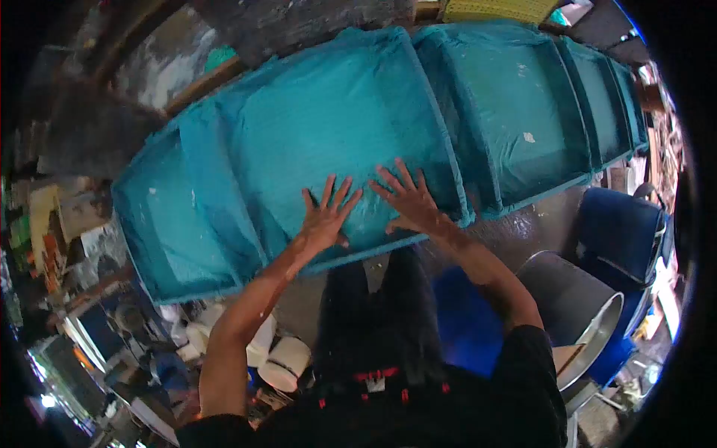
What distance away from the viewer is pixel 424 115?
0.49 meters

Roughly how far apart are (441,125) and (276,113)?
39.9 centimetres

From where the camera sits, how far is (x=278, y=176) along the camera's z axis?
550 millimetres

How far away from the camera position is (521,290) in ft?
0.93

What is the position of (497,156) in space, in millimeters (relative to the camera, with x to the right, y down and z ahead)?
(415, -181, 497)

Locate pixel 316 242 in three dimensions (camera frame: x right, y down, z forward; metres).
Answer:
(-0.058, 0.039, 0.480)

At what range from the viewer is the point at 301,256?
1.460ft

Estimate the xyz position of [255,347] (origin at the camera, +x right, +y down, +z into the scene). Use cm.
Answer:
(-57.3, 80.1, 124.5)

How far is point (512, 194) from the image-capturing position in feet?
1.75

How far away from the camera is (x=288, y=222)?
0.58 meters

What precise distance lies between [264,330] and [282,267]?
4.075 feet

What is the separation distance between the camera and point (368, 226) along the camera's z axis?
57.4cm

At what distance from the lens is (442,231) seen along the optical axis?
0.43 metres

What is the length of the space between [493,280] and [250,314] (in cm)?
40.7

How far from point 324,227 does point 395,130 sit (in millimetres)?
288

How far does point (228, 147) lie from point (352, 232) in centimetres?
38.4

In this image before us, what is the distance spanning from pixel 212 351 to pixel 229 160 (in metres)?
0.43

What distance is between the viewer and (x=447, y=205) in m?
0.52
